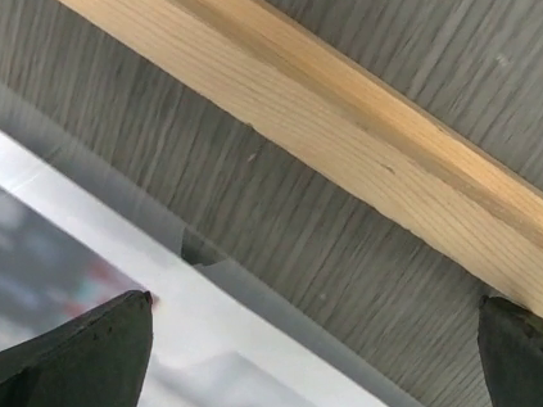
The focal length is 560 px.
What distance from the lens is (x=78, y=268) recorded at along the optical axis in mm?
175

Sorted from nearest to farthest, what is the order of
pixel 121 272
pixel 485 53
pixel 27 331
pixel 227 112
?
pixel 485 53, pixel 227 112, pixel 121 272, pixel 27 331

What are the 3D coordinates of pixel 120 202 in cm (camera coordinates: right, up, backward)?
(-4.2, 0.0, -16.2)

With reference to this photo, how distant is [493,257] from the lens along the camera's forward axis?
0.414ft

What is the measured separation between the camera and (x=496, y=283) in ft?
0.424

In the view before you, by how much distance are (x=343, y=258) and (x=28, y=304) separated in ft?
0.352

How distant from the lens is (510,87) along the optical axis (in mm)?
123

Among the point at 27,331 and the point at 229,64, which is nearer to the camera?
the point at 229,64

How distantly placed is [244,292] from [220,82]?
0.063 m

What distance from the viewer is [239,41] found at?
0.124 metres

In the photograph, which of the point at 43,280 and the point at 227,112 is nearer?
the point at 227,112

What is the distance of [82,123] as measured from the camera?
0.156 meters

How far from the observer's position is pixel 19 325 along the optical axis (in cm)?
19.3

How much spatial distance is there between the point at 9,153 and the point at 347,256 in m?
0.099

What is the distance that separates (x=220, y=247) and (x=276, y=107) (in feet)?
0.164

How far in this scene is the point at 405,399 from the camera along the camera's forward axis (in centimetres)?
16.4

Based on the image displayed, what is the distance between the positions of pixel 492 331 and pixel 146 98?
0.345 feet

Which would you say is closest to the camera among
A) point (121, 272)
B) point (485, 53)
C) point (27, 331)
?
point (485, 53)

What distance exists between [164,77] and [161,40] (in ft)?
0.052

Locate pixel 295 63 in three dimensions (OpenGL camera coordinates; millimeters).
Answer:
(6, 31, -127)

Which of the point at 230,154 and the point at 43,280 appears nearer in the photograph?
the point at 230,154

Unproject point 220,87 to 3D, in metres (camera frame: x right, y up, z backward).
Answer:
(-0.011, 0.026, -0.130)

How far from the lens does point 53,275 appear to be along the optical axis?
0.589 ft
